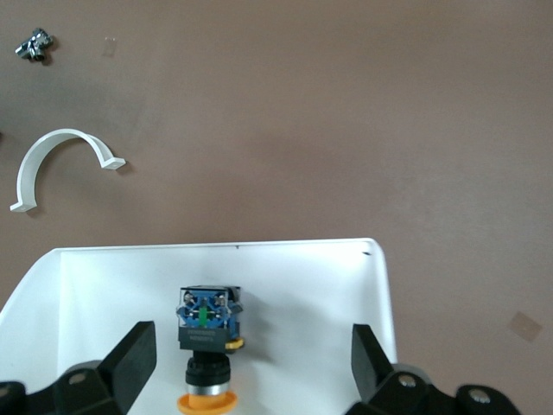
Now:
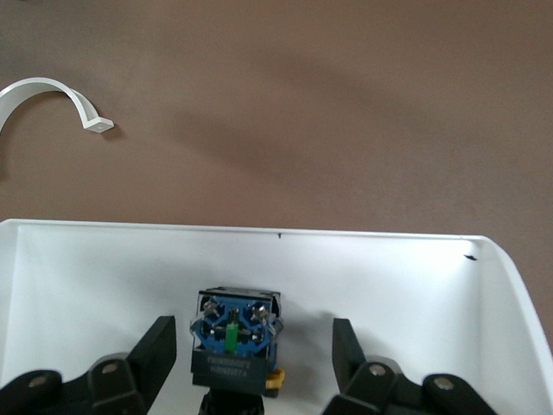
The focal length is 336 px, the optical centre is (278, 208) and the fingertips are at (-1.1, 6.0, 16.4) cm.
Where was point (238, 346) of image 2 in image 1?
[207, 322]
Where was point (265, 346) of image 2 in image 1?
[223, 321]
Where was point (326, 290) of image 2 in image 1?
[271, 282]
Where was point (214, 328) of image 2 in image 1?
[192, 311]
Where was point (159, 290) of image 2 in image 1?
[159, 290]
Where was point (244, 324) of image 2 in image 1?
[211, 308]
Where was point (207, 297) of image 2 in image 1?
[187, 291]
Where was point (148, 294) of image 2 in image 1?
[152, 294]
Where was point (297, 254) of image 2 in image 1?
[250, 259]
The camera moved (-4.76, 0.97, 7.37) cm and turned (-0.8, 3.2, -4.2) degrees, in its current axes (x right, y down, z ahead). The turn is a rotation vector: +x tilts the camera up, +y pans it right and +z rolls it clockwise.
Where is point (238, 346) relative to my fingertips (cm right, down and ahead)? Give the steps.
Same point in image 1: (207, 322)
Lens distortion: small
Corrected for the turn = (207, 322) rotated by (0.8, -3.2, 4.2) degrees = (179, 312)
Disparity in x = 179 − 238 = -59 px
Pixels from centre = 179 − 278 = -99 px
Depth = (focal length × move right − pixels from centre × move ahead) / disparity = (336 × (-4.76) − (-99) × 7.37) / (-59) = (-1599.36 − (-729.63)) / (-59) = -869.73 / (-59) = 14.7 cm
Right of the camera = (x − centre x) × depth / focal length = (238 − 278) × 14.7 / 336 = -1.8 cm
Down from the camera = (y − centre y) × depth / focal length = (346 − 208) × 14.7 / 336 = 6.0 cm
From the fingertips = (right, down, depth) − fingertips = (-1.8, 6.0, 14.7) − (-1.1, 6.0, 16.4) = (-0.7, 0.0, -1.7) cm
Between the fingers? yes
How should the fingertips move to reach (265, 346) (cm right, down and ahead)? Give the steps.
Same point in image 1: (223, 321)
Lens distortion: small
Corrected for the turn = (223, 321) rotated by (0.8, -3.2, 4.2) degrees = (196, 312)
Disparity in x = 196 − 265 = -69 px
Pixels from centre = 196 − 278 = -82 px
Depth = (focal length × move right − pixels from centre × move ahead) / disparity = (336 × (-4.76) − (-82) × 7.37) / (-69) = (-1599.36 − (-604.34)) / (-69) = -995.02 / (-69) = 14.4 cm
Right of the camera = (x − centre x) × depth / focal length = (265 − 278) × 14.4 / 336 = -0.6 cm
Down from the camera = (y − centre y) × depth / focal length = (346 − 208) × 14.4 / 336 = 5.9 cm
From the fingertips = (right, down, depth) − fingertips = (-0.6, 5.9, 14.4) − (-1.1, 6.0, 16.4) = (0.5, -0.1, -2.0) cm
Between the fingers? yes
